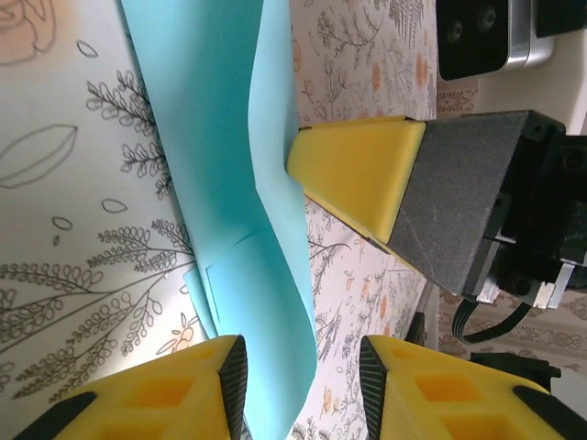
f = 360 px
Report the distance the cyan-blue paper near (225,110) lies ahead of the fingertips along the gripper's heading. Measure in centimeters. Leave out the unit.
4.1
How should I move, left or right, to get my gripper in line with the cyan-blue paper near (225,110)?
left
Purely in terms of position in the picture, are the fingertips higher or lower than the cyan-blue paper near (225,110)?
lower
